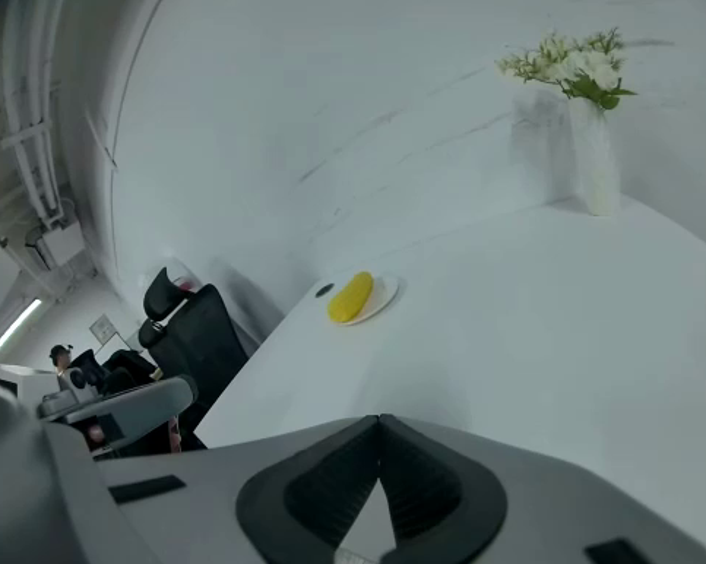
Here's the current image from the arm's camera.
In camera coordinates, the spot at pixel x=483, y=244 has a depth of 0.40 metres.
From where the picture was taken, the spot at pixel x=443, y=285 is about 0.36 metres away.
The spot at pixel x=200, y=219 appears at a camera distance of 0.96 metres.
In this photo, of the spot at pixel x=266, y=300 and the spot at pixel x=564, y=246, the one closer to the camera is the spot at pixel x=564, y=246.
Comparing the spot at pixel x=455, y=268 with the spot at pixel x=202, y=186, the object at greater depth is the spot at pixel x=202, y=186.
